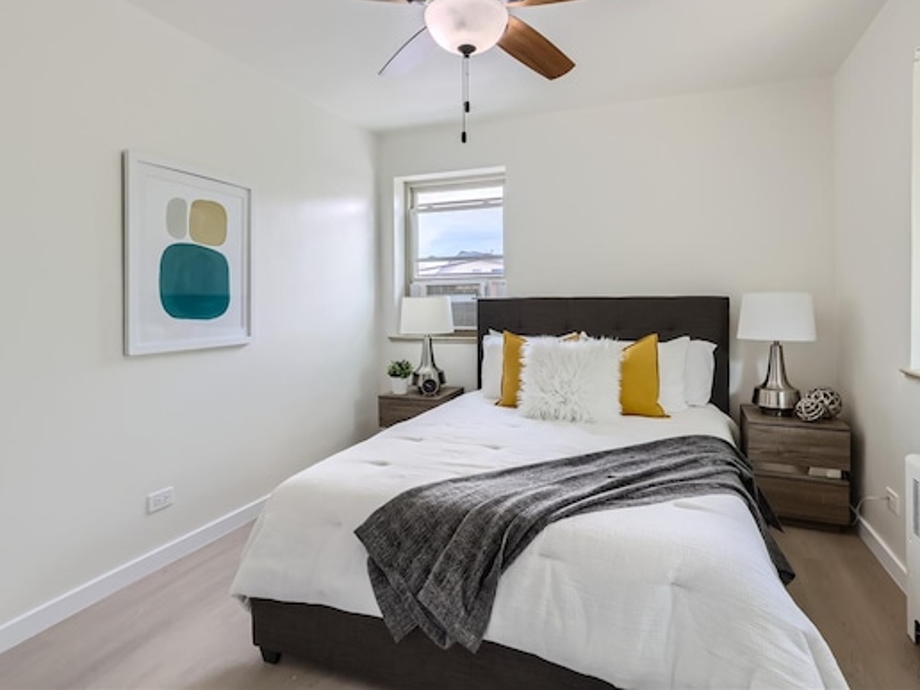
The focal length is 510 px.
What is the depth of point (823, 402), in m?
2.793
